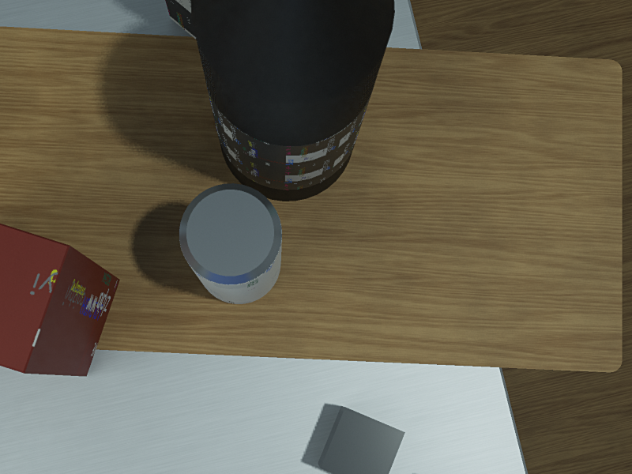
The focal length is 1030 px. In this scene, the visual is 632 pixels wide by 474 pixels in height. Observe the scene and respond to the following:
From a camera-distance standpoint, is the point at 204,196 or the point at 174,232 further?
the point at 174,232

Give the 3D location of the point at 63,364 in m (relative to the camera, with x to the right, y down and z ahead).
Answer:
(-0.139, 0.070, 0.566)

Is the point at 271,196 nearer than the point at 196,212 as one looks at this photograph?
No

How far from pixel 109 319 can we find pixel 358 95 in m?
0.264

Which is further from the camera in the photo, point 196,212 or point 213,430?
point 213,430

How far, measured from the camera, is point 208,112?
2.210 ft

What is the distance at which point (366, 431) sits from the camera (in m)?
0.611

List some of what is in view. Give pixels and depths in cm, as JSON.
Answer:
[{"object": "can", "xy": [232, 242], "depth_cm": 52.7}, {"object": "block", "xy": [359, 445], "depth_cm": 61.0}]

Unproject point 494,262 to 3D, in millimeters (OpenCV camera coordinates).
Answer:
(115, 17, 667)

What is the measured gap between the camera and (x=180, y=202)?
664 millimetres

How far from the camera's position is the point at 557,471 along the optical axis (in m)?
1.479

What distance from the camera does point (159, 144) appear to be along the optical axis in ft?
2.196

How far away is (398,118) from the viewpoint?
67.8 cm

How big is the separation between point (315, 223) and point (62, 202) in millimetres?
163

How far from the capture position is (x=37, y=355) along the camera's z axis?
1.642 ft

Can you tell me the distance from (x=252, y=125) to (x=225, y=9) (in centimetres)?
8.3

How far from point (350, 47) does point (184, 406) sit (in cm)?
30.6

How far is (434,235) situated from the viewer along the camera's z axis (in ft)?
2.191
